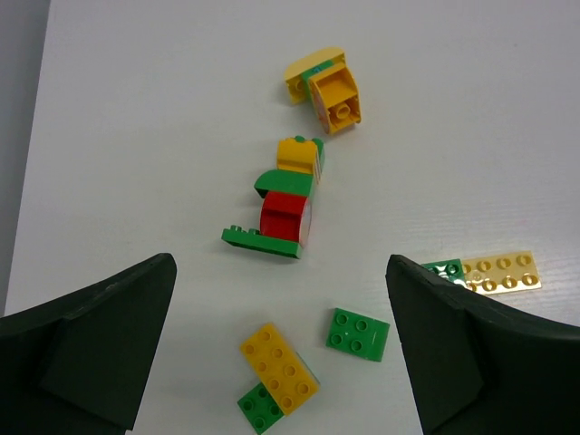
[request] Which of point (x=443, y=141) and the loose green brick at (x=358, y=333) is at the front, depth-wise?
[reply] the loose green brick at (x=358, y=333)
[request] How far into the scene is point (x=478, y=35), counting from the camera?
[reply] 14.1 inches
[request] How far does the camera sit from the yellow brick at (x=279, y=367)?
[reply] 10.8 inches
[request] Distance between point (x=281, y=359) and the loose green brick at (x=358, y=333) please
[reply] 2.5 inches
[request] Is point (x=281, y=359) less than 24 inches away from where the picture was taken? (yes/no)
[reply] yes
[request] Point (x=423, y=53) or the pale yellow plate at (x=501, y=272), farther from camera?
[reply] point (x=423, y=53)
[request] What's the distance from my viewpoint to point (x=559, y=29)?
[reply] 13.7 inches
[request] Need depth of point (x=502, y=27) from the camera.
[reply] 14.0 inches
